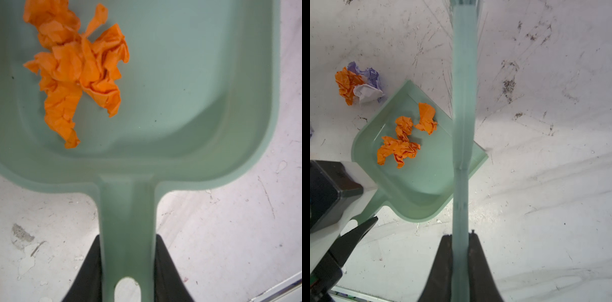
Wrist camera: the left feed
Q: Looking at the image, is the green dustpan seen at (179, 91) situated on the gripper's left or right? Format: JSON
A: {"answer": "right"}
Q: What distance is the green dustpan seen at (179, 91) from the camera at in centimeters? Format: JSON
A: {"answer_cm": 10.1}
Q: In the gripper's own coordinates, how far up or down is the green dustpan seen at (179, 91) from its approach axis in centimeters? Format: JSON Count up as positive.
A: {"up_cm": 7.1}
